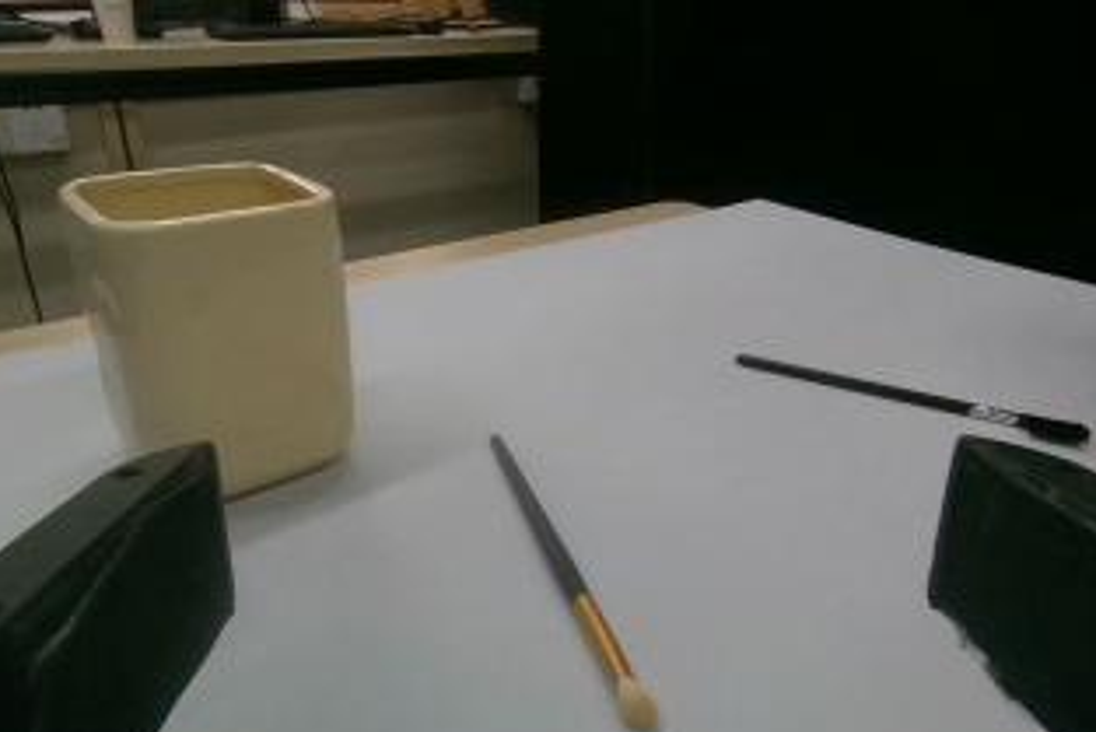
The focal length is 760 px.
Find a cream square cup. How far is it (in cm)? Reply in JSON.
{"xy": [218, 320], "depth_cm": 25.5}
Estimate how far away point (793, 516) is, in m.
0.294
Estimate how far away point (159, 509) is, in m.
0.075
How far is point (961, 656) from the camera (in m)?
0.233
